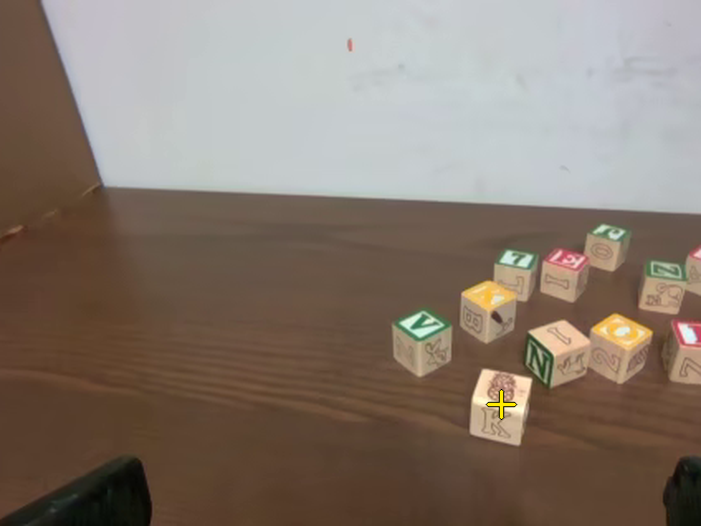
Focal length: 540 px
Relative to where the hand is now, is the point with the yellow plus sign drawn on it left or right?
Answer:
Right.
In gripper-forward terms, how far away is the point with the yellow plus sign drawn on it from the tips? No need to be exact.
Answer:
173 mm.
